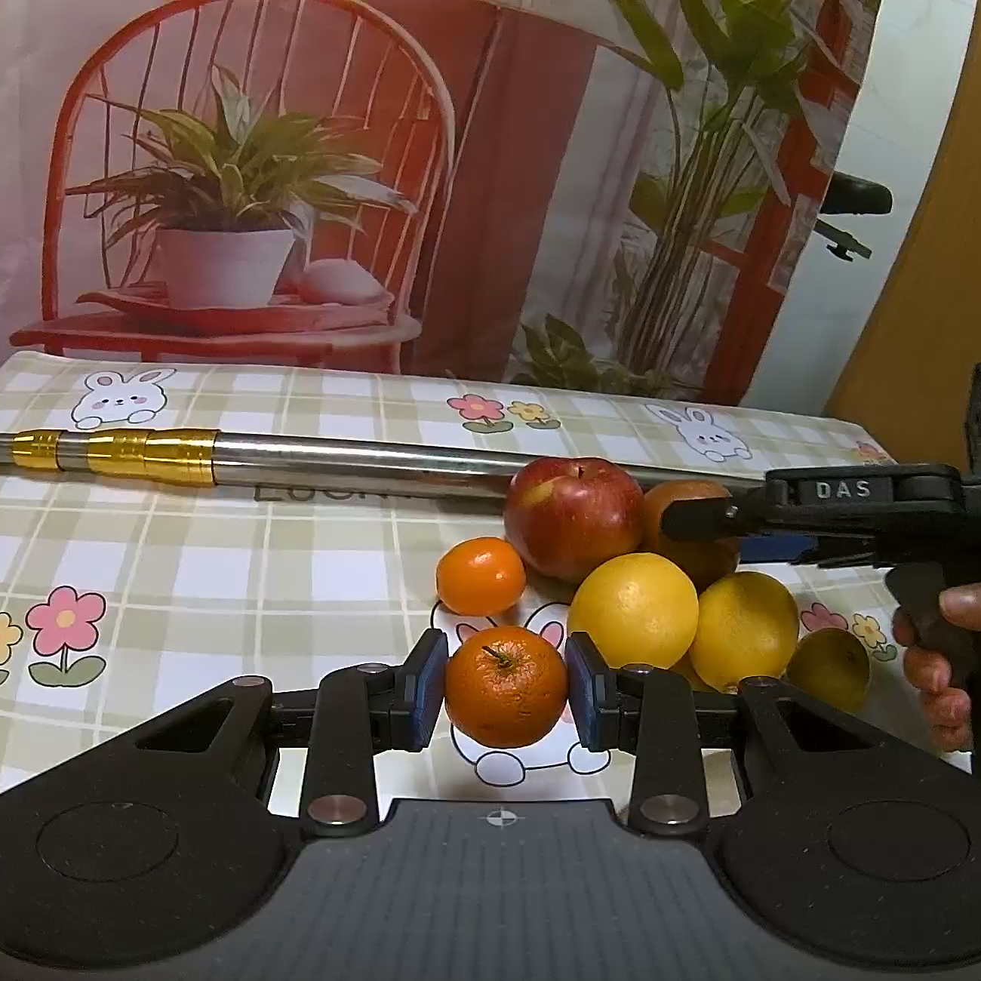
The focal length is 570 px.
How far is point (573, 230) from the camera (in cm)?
56.5
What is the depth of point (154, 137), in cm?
35.7
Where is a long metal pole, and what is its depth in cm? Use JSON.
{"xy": [192, 458], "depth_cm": 26.2}
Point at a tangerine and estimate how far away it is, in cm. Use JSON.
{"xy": [506, 679], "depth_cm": 13.3}
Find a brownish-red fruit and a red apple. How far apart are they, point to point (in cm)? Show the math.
Brownish-red fruit: at (703, 560), depth: about 24.6 cm
Red apple: at (573, 515), depth: about 25.8 cm
Offset in the image plane: about 6.2 cm
Depth offset = 25.8 - 24.6 = 1.2 cm
Distance = sqrt(offset in the image plane^2 + depth offset^2) = sqrt(6.2^2 + 1.2^2) = 6.3 cm
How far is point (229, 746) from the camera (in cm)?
7.0
